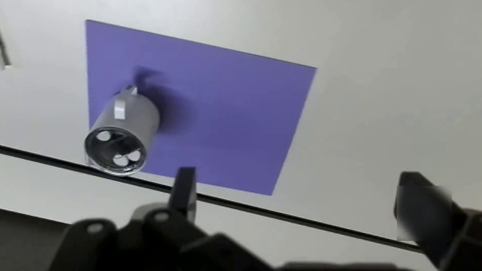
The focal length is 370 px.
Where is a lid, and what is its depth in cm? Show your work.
Pixel: (116, 150)
Endpoints: (85, 139), (144, 161)
Apparent size = √((144 − 85)² + (161 − 139)²) = 63 px
Actual size ≈ 8.4 cm
Distance = focal length × actual size / apparent size = 370 × 8.4 / 63 = 49.3 cm
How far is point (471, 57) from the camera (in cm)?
51.1
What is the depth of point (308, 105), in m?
0.57
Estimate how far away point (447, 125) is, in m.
0.58
